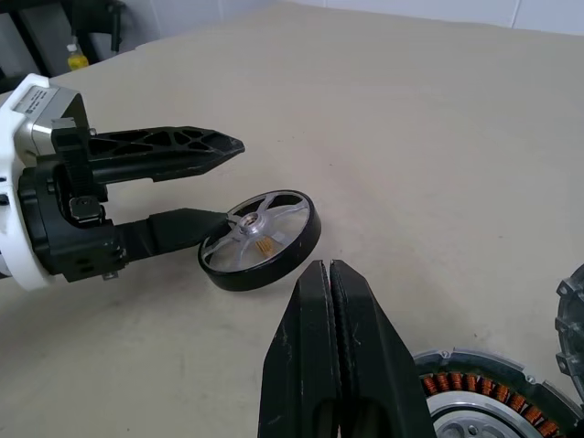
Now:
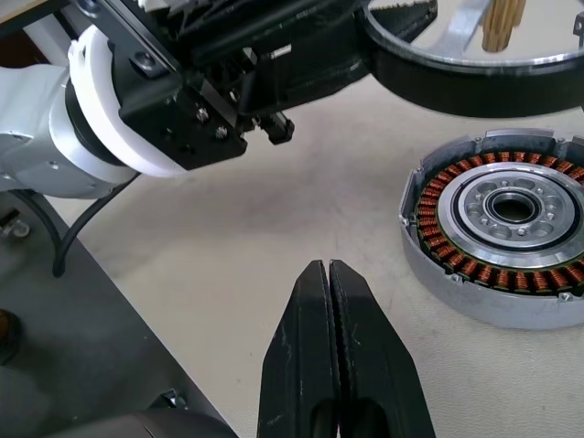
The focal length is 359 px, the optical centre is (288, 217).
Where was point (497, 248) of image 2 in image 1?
out of view
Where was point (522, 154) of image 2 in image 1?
[489, 382]
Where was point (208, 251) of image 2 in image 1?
[122, 423]
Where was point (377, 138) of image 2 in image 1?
hidden
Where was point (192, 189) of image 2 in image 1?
[120, 317]
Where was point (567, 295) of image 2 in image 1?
out of view
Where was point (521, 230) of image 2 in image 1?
out of view
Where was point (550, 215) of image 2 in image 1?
out of view
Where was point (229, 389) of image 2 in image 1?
out of view
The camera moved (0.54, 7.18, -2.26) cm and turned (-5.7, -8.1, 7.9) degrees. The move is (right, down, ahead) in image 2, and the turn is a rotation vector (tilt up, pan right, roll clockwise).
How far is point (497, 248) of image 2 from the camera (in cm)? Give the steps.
Match in image 1: out of view, so can't triangulate
Estimated depth ≈ 13.7 cm
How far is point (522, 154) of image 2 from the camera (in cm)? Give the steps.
Match in image 1: (489, 382)
Lens distortion: small
With the camera's turn undone = (489, 382) rotated by (5.7, 8.1, -7.9) degrees = (573, 320)
Shift in y = 320 − 154 = 166 px
Pixels from centre = 320 − 217 = 103 px
Depth = (focal length × move down − pixels from centre × move ahead) ÷ shift = (359 × 7.18 − 103 × (-2.26)) ÷ 166 = (2577.62 − (-232.78)) ÷ 166 = 2810.4 ÷ 166 = 16.9 cm
